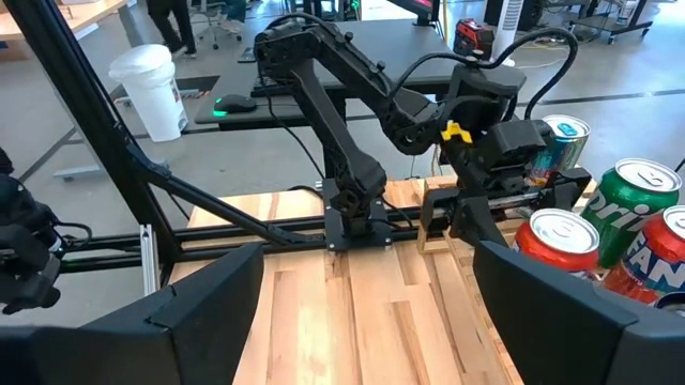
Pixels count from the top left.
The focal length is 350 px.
Query: If something struck the lid located at (x=645, y=172) on its right as seen in the photo, would the lid located at (x=645, y=172) move toward the middle or the edge of the frame?
Result: the middle
Query: From the middle of the image, which direction, left or right, should a sideways sweep go so that it meets the red fanta can located at (x=645, y=277) on its way to the border?
Result: right
